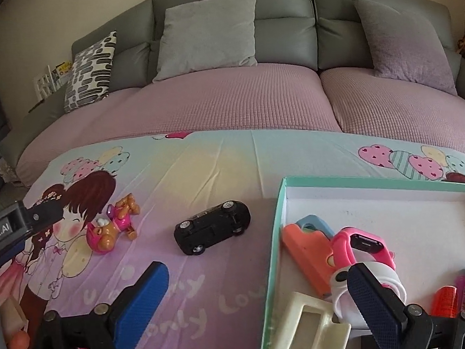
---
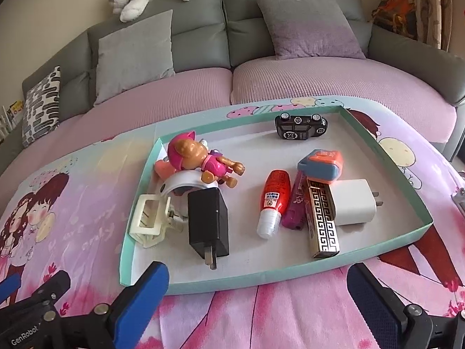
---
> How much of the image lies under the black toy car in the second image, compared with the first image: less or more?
more
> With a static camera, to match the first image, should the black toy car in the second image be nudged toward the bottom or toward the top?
toward the bottom
